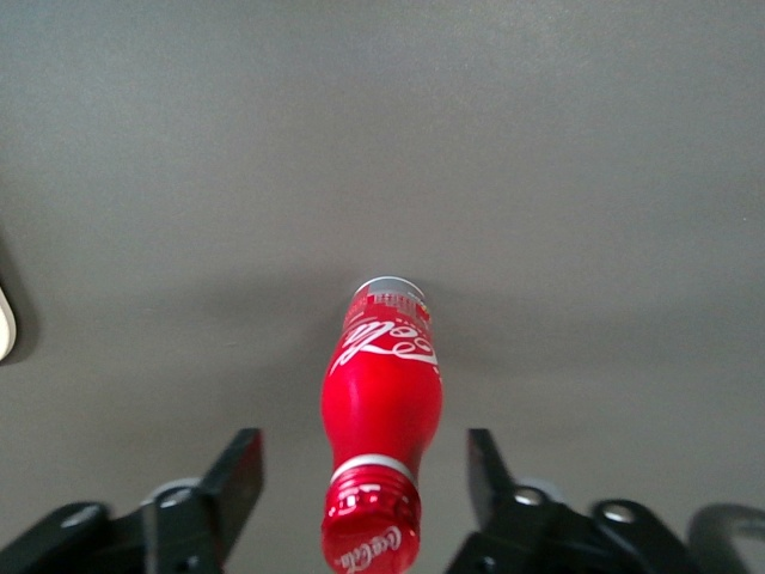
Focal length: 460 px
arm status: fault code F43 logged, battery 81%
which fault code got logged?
F43

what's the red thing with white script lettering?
a Coca-Cola bottle

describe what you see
A red Coca-Cola bottle is on a plain grey surface between two black gripper fingers, with part of a white object at the left edge.

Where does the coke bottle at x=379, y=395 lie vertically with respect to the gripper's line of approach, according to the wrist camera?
Up 18 mm.

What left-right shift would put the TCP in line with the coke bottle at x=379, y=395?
Right 7 mm.

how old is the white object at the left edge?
Can't tell its age from a photo.

